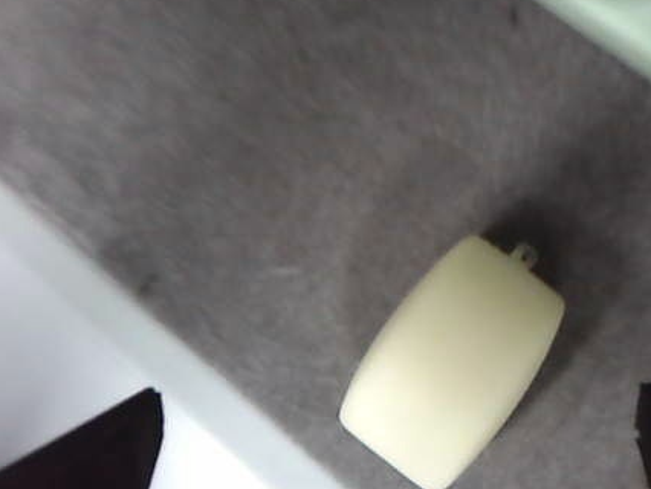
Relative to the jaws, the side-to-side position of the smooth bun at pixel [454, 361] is 0.012 m right.
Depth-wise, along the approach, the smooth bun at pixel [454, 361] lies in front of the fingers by 0.036 m.
